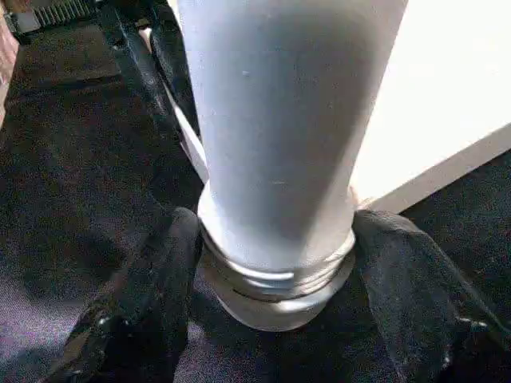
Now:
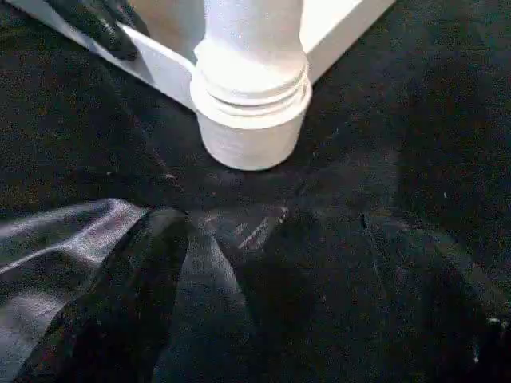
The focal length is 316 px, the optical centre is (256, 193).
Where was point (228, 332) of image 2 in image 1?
out of view
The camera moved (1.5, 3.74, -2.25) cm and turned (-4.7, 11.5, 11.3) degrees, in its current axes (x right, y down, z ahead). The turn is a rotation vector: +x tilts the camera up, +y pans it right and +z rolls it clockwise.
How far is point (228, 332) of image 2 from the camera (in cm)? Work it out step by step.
Same point in image 1: out of view, so can't triangulate
Estimated depth ~ 12.6 cm
